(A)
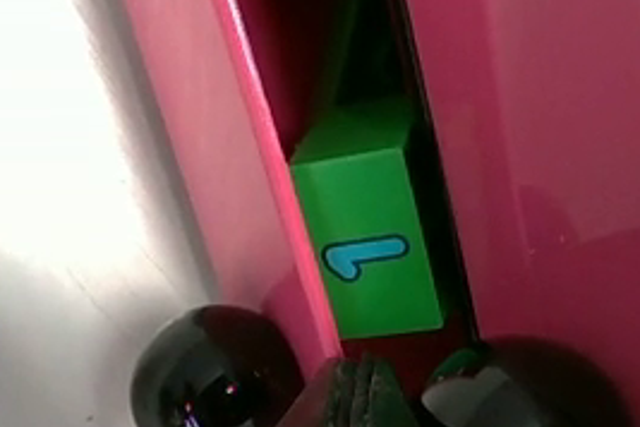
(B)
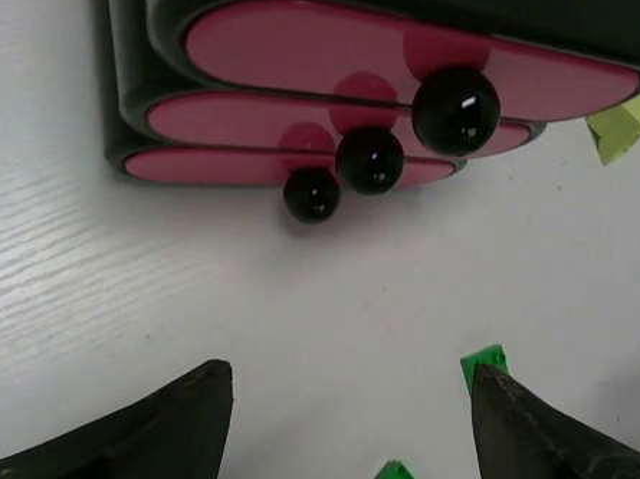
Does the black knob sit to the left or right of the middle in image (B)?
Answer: Right.
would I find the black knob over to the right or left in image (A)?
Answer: Left.
